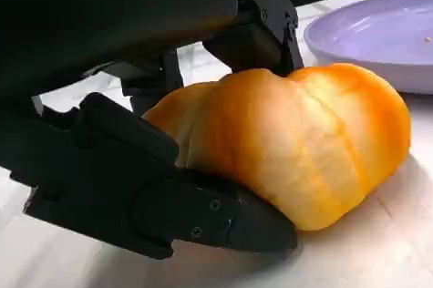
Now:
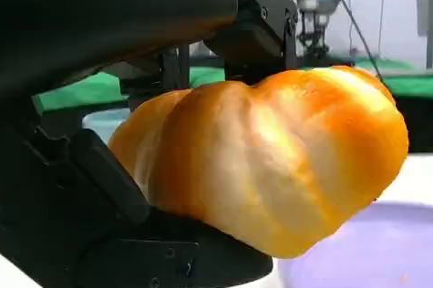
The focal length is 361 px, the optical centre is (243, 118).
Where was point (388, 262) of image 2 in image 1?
[412, 35]
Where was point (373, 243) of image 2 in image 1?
[394, 27]
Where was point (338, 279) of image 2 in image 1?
[367, 55]
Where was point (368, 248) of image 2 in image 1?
[390, 31]
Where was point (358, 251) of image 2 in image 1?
[381, 35]
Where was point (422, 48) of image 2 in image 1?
out of view
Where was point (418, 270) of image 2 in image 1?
out of view
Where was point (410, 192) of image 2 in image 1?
out of view
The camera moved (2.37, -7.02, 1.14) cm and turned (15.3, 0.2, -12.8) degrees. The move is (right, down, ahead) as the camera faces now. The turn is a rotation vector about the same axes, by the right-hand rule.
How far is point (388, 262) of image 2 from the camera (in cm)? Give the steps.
In image 1: (412, 35)
Lens distortion: small
Without the rotation = (412, 35) rotated by (-15.3, -0.2, 12.8) degrees = (412, 171)
Shift in y = 171 - 262 = -91 px
Pixels from centre = 171 - 118 = 53 px
Depth = (focal length * move down - pixels from centre * move ahead) / shift = (361 * (-7.02) - 53 * 1.14) / (-91) = (-2534.22 - 60.42) / (-91) = -2594.64 / (-91) = 28.5 cm
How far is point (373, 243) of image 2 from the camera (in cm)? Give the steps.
In image 1: (394, 27)
Lens distortion: small
Without the rotation = (394, 27) rotated by (-15.3, -0.2, 12.8) degrees = (395, 159)
Shift in y = 159 - 243 = -84 px
Pixels from centre = 159 - 118 = 41 px
Depth = (focal length * move down - pixels from centre * move ahead) / shift = (361 * (-7.02) - 41 * 1.14) / (-84) = (-2534.22 - 46.74) / (-84) = -2580.96 / (-84) = 30.7 cm
